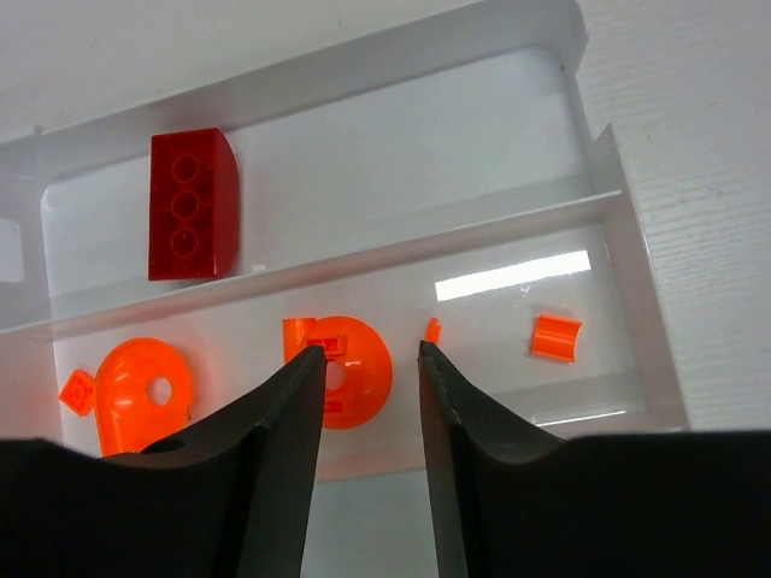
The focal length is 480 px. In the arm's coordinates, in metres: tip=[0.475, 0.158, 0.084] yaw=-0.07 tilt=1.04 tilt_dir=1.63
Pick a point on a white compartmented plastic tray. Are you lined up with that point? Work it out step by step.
White compartmented plastic tray: at (418, 155)
Spot straight below the gripper: (400, 356)
Error right in the image ≈ 0.009 m
Error up in the image ≈ 0.086 m
Image right, in the arm's axes = (cos(yaw), sin(yaw)) = (cos(-0.07), sin(-0.07)) = (0.998, -0.070)
Image up, in the arm's axes = (-sin(yaw), cos(yaw)) = (0.070, 0.998)
Move = error right × image right + error up × image up = 0.009 × (0.998, -0.070) + 0.086 × (0.070, 0.998) = (0.015, 0.085) m
Target = tip + move = (0.475, 0.158) + (0.015, 0.085) = (0.490, 0.243) m
Length of the move = √(0.015² + 0.085²) = 0.086 m
Lined up (within 0.02 m)? 0.086 ≥ 0.02, so no
